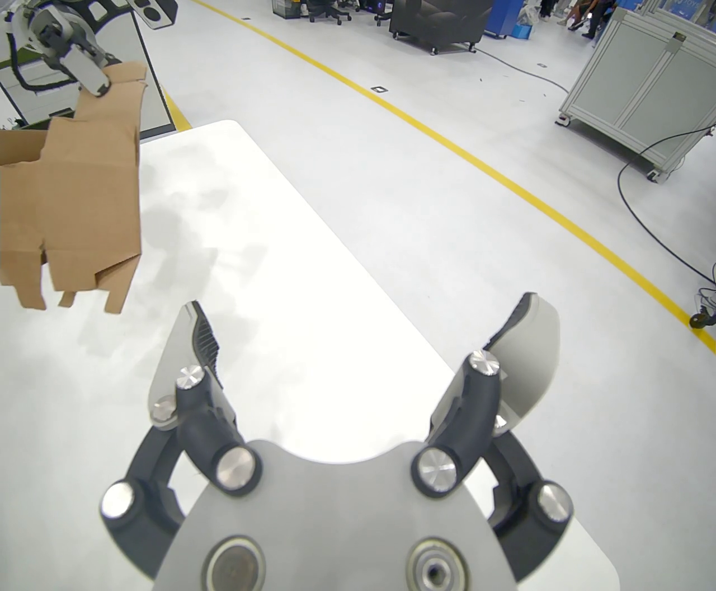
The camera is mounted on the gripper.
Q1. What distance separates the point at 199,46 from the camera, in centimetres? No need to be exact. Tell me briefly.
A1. The point at 199,46 has a depth from the camera of 218cm.

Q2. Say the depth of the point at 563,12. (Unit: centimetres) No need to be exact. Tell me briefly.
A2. From the lens, the point at 563,12 is about 459cm away.

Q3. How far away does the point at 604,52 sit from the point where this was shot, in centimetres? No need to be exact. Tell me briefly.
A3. The range from the camera to the point at 604,52 is 184cm.

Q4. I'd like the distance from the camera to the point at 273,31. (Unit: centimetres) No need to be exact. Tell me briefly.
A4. The point at 273,31 is at a depth of 258cm.

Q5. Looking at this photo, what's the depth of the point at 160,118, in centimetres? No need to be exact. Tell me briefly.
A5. The camera sees the point at 160,118 at a depth of 125cm.

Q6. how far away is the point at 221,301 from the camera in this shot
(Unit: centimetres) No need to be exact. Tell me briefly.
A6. The camera is separated from the point at 221,301 by 37cm.

